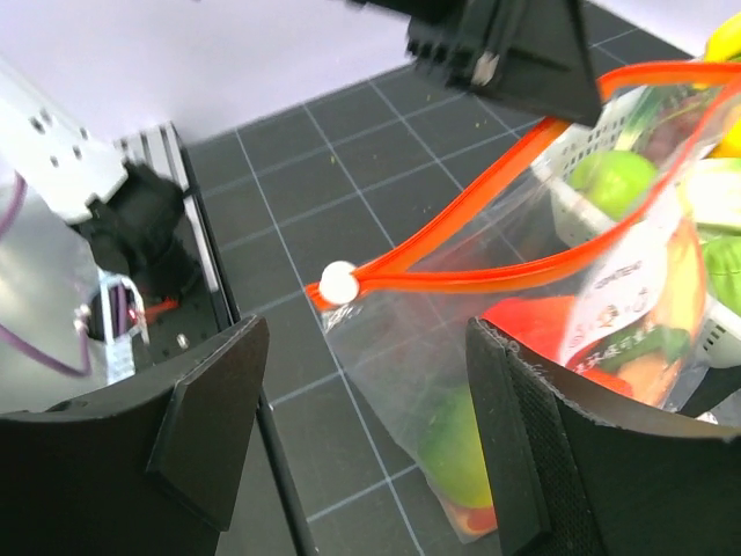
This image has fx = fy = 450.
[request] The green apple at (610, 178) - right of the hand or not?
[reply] yes
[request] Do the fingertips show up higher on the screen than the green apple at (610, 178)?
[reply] no
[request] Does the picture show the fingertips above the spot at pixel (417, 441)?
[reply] yes
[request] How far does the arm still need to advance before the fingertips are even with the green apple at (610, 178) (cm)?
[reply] 23.1 centimeters
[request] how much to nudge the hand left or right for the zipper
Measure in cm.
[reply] 0.8 centimeters right
